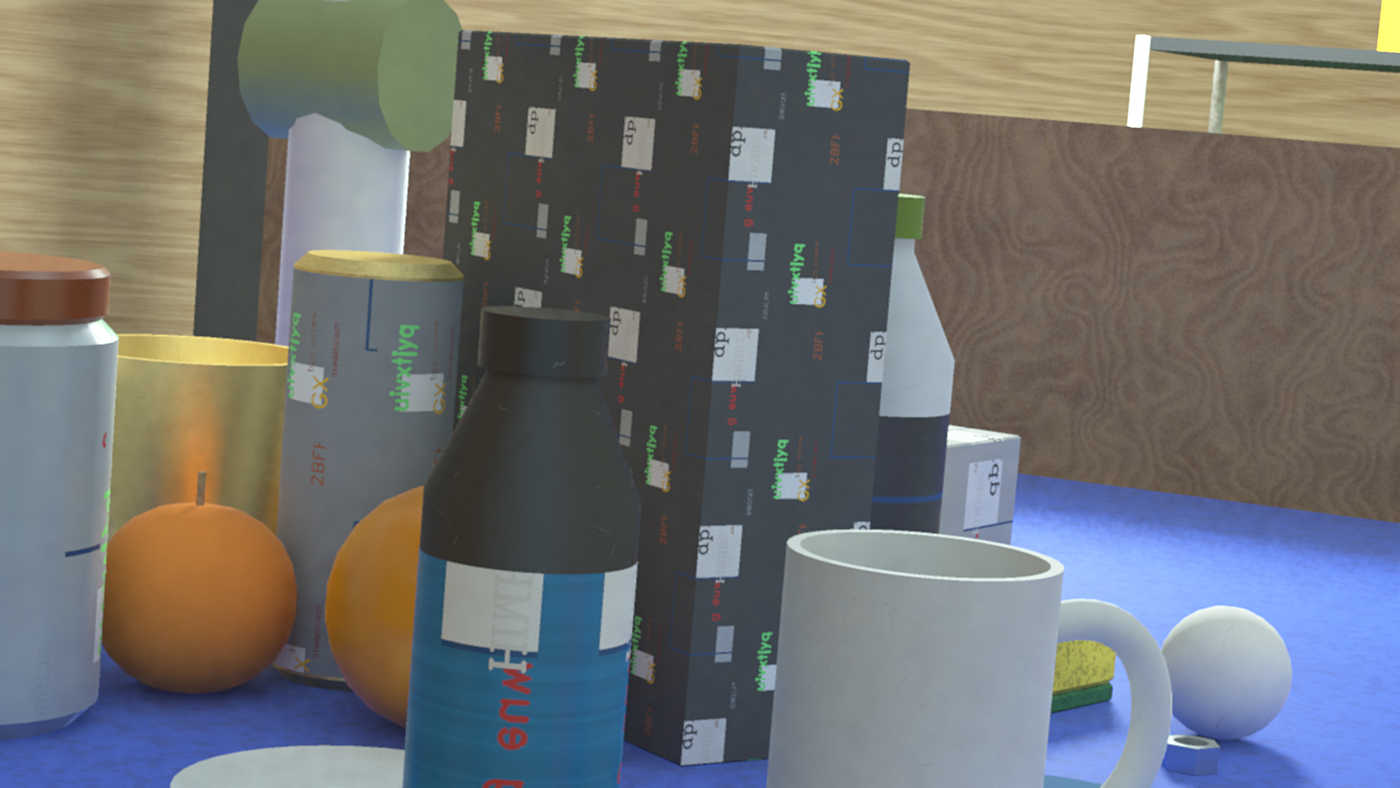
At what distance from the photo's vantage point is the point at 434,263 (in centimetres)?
84.4

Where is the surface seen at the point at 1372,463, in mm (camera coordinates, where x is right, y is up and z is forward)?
(352, -36, 1424)

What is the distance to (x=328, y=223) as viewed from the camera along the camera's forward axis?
114.8cm

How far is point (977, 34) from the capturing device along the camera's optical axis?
3.941 metres

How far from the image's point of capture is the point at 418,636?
626 mm

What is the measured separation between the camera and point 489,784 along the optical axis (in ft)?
2.017

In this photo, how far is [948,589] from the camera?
0.613 meters

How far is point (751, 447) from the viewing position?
0.781 metres

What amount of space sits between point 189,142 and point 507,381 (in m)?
3.132

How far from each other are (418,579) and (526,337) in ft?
0.207

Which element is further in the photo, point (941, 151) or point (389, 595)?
point (941, 151)

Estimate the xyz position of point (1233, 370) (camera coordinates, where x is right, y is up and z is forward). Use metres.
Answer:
(0.284, 0.013, 1.448)

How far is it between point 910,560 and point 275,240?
3.440 ft

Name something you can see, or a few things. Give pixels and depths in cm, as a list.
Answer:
- nut (1191, 755): 82.3 cm
- ball (1226, 672): 85.5 cm

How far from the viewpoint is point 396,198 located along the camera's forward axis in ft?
3.809

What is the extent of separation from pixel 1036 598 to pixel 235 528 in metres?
0.287

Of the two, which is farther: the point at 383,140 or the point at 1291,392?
the point at 1291,392
